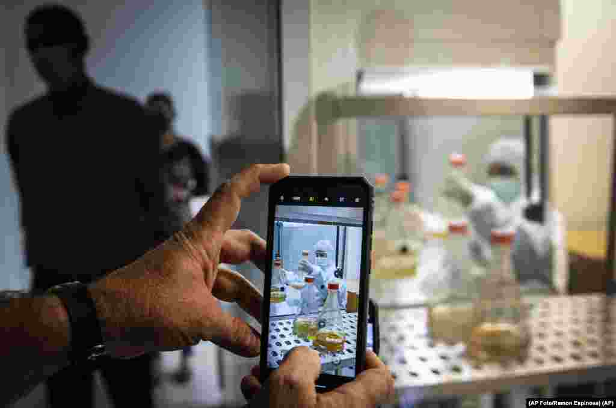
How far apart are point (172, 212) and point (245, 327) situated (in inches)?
27.3

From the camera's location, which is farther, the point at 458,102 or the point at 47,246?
the point at 47,246

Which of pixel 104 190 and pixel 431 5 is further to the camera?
pixel 104 190

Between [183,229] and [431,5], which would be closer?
[183,229]

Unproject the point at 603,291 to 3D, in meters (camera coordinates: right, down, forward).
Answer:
(0.57, 0.17, 0.94)

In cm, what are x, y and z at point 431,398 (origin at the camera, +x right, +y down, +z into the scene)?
(16, 25, 63)

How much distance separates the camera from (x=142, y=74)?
125 centimetres

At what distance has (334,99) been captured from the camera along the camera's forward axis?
2.06 feet

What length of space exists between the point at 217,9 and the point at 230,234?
0.78 metres

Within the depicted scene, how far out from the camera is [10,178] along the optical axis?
1.26 metres

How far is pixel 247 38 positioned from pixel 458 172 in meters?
0.56

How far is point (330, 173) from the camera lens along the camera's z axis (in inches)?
24.0

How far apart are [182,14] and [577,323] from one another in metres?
1.10

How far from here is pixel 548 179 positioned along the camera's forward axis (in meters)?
1.18

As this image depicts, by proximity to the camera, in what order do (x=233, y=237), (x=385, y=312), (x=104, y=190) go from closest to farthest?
(x=233, y=237) < (x=385, y=312) < (x=104, y=190)

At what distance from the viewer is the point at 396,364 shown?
66 cm

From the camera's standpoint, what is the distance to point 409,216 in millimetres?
943

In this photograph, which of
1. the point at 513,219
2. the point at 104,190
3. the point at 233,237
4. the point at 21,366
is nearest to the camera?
the point at 21,366

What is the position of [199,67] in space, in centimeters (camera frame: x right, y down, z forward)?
(-28, -35, 126)

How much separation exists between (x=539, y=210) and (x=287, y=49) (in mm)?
771

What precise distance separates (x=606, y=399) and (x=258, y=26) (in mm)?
668

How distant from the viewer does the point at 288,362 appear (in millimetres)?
362

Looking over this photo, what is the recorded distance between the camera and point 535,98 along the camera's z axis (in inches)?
25.6
